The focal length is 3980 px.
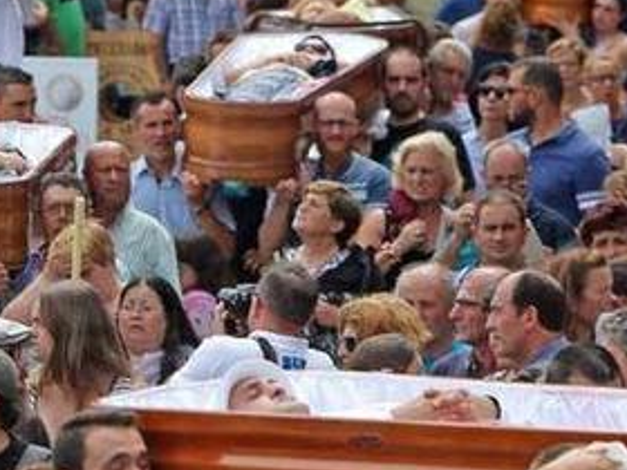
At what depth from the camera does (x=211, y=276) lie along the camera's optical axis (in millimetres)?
15848

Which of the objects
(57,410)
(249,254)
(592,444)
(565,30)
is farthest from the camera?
(565,30)

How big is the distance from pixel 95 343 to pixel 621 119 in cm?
856

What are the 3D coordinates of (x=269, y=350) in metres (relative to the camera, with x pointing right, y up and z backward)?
(-0.13, -0.34, -11.81)

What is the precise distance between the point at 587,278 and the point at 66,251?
1.89 m

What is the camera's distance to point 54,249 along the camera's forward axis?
14.0 metres

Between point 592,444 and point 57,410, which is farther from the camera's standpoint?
point 57,410

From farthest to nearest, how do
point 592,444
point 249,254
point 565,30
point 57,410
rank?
1. point 565,30
2. point 249,254
3. point 57,410
4. point 592,444

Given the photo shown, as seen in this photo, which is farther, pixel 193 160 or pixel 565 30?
pixel 565 30

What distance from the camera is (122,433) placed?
8.87 m

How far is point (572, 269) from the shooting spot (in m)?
13.2

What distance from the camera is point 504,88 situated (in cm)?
1766

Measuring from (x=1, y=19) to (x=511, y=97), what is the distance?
156 inches

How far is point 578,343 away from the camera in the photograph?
12073 mm

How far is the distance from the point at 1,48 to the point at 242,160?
3.85m

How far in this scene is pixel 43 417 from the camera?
11.7 metres

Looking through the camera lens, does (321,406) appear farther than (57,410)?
No

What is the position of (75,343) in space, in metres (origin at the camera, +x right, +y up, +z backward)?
(-0.70, -0.32, -11.62)

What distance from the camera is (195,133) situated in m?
17.1

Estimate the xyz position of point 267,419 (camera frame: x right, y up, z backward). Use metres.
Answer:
(-0.10, -0.41, -8.77)

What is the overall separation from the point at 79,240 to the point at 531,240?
2005 millimetres

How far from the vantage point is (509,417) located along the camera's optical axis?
9616 mm

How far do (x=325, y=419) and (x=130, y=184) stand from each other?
740 centimetres
